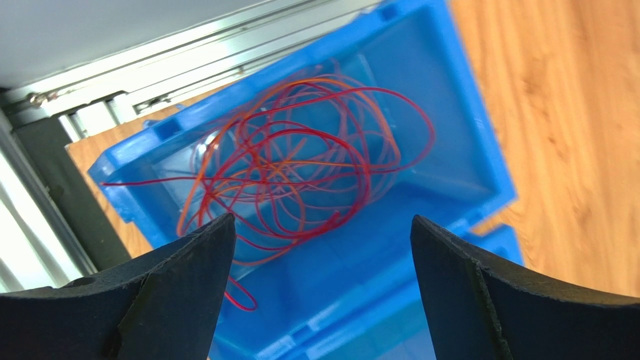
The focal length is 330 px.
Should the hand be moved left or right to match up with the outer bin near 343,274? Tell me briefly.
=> Right, no doubt.
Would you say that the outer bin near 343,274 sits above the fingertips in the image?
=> No.
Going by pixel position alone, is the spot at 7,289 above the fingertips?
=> No.
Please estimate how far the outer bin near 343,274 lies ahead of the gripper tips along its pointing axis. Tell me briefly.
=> The outer bin near 343,274: 1.5 centimetres.
